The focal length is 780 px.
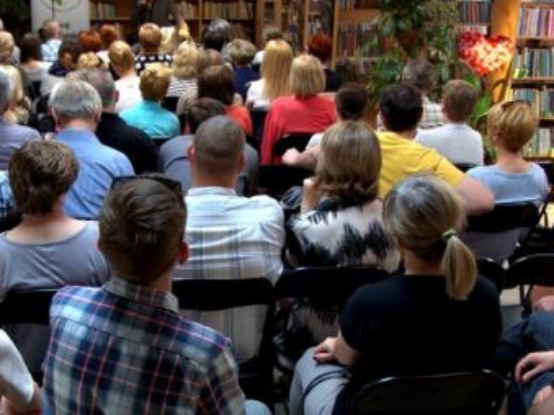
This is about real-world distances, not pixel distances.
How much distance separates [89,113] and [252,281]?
1.64 metres

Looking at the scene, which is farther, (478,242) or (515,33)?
(515,33)

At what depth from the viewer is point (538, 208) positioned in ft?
12.4

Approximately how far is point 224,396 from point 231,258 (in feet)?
3.17

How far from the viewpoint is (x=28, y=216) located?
8.67ft

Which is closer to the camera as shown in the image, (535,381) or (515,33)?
(535,381)

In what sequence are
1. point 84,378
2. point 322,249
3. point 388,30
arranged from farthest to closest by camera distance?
point 388,30, point 322,249, point 84,378

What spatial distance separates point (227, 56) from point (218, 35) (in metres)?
0.88

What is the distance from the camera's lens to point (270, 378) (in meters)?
2.85

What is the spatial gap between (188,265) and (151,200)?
3.14 ft

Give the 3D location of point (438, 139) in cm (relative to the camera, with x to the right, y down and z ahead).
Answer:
(87, -36, 435)

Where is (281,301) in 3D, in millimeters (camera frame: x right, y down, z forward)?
(17, 360, 2970)

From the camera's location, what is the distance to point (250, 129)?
205 inches

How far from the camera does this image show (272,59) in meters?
5.54

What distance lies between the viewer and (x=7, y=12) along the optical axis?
11424 mm

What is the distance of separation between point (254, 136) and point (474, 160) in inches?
68.2

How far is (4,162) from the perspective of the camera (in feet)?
12.7

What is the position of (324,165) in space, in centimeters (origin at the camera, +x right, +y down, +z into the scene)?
(17, -15, 285)

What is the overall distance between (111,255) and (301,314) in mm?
1218

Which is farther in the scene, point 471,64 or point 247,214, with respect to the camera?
point 471,64

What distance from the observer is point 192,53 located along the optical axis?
5886mm

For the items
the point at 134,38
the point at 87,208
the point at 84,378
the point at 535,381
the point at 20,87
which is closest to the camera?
the point at 84,378

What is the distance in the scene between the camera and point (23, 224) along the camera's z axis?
2667 mm
